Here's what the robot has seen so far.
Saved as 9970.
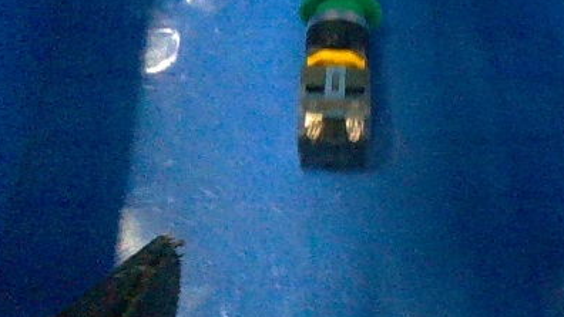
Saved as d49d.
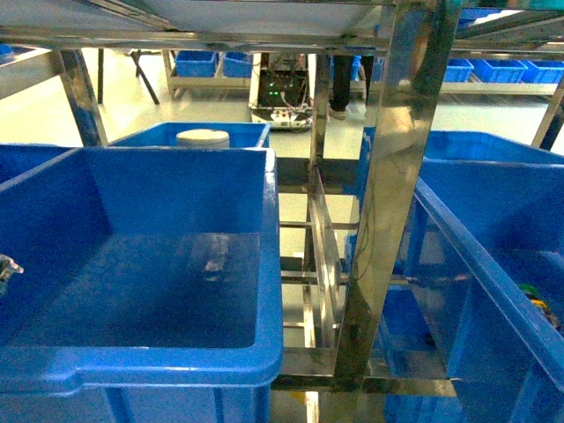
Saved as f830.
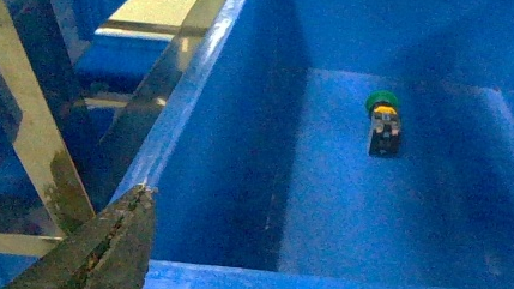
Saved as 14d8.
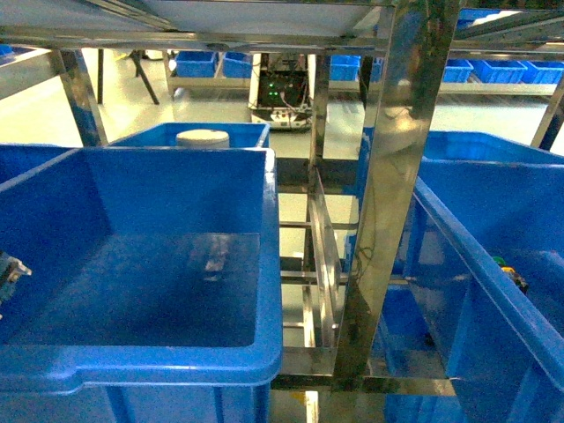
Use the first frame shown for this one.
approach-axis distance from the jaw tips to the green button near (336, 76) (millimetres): 147
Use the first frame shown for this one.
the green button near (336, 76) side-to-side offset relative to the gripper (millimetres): 25 left
